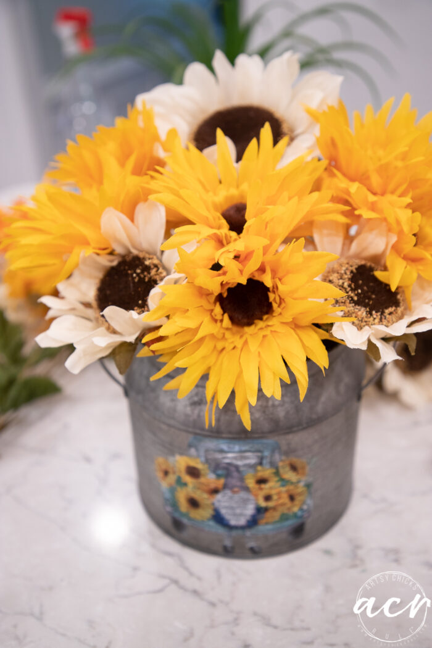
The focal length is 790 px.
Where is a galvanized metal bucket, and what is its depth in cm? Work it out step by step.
Location: (248, 465)
Edge pixels: (139, 474), (353, 447)
Apparent size = sqrt((353 - 139)**2 + (474 - 447)**2) = 216 px
Real size ~ 15.9 cm
Distance from the camera = focal length * real size / apparent size = 790 * 15.9 / 216 = 58.2 cm
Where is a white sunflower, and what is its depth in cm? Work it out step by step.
Location: (244, 102)
Edge pixels: (137, 104), (337, 99)
Apparent size = sqrt((337 - 137)**2 + (104 - 99)**2) = 200 px
Real size ~ 14.6 cm
Distance from the camera = focal length * real size / apparent size = 790 * 14.6 / 200 = 57.7 cm
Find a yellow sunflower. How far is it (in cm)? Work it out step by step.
Location: (245, 321)
Edge pixels: (153, 378), (334, 257)
Apparent size = sqrt((334 - 153)**2 + (378 - 257)**2) = 218 px
Real size ~ 13.3 cm
Distance from the camera = focal length * real size / apparent size = 790 * 13.3 / 218 = 48.2 cm
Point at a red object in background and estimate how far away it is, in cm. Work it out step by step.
Location: (74, 29)
Edge pixels: (68, 7), (81, 52)
Apparent size = sqrt((81 - 68)**2 + (52 - 7)**2) = 47 px
Real size ~ 7.6 cm
Distance from the camera = focal length * real size / apparent size = 790 * 7.6 / 47 = 127.7 cm
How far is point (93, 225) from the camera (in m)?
0.537
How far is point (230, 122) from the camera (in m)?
0.575
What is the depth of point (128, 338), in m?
0.514
